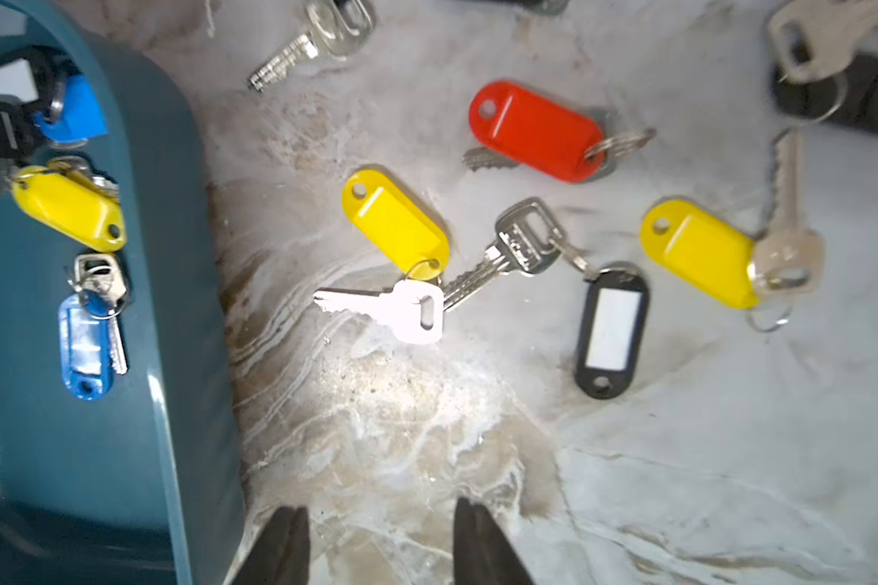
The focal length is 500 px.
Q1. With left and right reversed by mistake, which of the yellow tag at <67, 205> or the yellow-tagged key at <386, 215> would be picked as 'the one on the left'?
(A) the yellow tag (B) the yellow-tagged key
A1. (B) the yellow-tagged key

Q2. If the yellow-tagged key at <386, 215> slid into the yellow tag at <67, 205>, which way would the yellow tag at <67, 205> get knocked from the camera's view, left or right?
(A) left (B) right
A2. (A) left

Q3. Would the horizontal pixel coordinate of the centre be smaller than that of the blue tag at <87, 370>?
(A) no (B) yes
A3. (A) no

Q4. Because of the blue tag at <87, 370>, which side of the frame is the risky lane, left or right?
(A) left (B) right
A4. (A) left

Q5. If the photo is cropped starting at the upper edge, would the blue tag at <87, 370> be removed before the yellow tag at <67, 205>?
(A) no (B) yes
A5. (A) no

